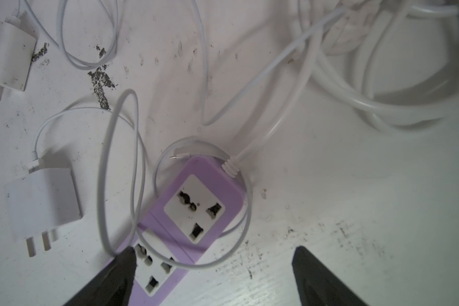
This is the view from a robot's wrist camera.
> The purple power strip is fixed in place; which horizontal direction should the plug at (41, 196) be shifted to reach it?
right
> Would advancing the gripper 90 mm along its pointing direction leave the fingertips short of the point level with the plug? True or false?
false
